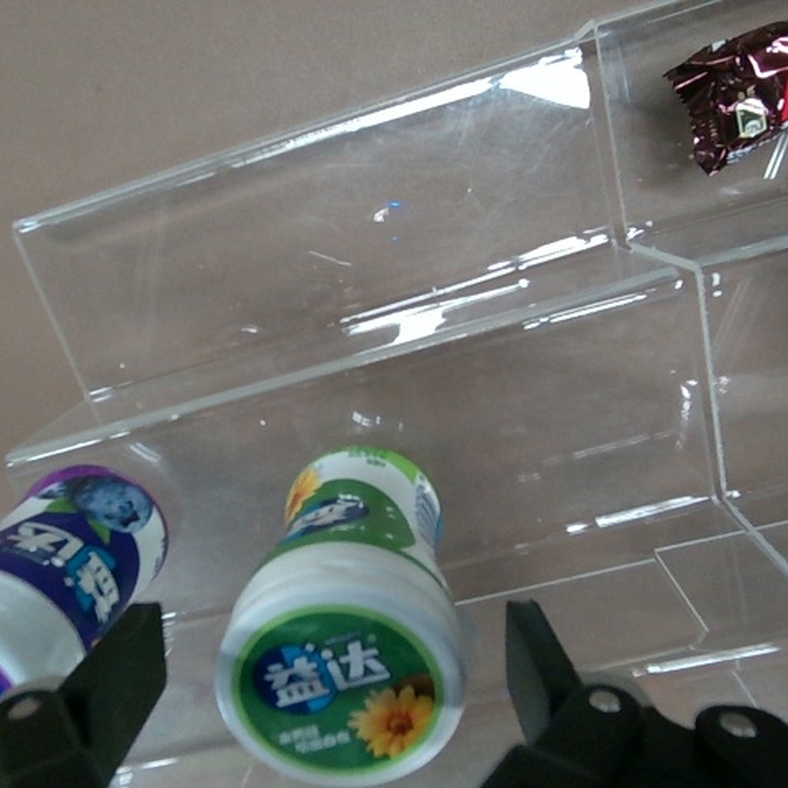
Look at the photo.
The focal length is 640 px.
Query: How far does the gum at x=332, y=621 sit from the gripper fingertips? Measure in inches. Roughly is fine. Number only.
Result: 1
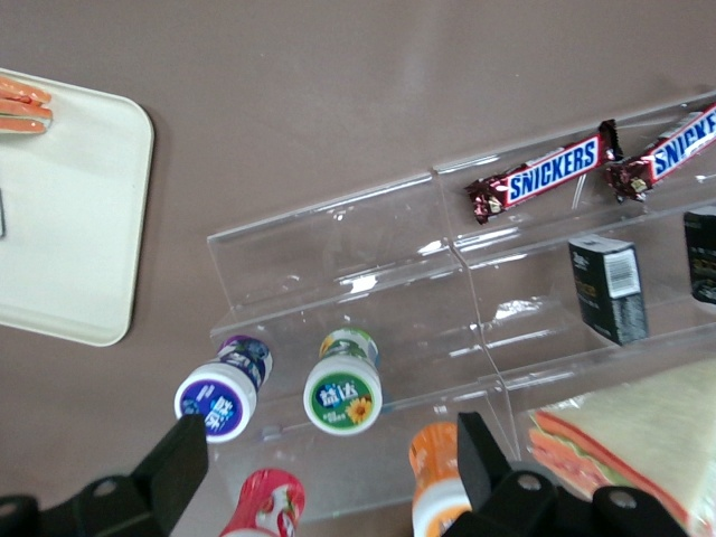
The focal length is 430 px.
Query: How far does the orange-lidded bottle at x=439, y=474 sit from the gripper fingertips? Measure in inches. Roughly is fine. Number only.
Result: 6
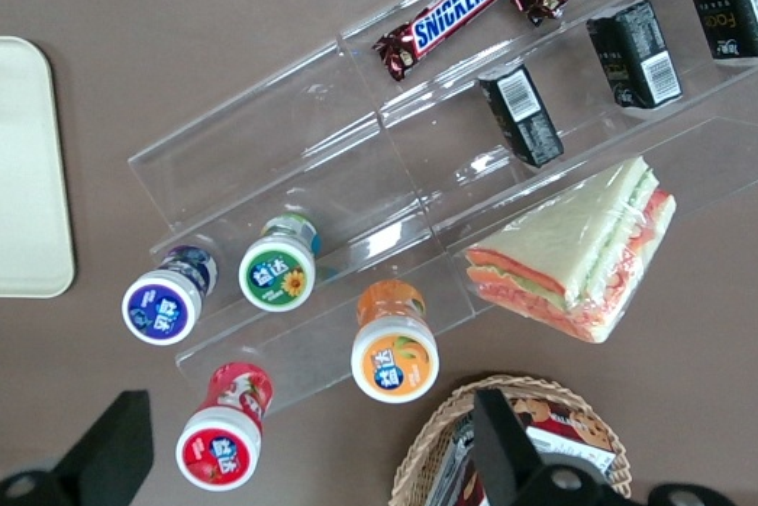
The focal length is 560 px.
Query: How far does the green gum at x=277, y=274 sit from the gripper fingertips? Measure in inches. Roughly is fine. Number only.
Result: 10
